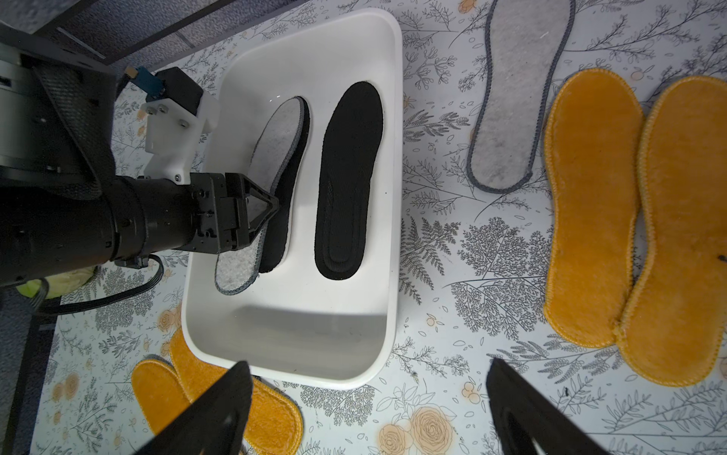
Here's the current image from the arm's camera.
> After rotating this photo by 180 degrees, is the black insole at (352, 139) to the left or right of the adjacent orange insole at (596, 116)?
right
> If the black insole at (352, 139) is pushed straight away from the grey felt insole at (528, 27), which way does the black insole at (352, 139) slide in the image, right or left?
left
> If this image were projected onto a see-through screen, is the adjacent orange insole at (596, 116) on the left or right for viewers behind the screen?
left
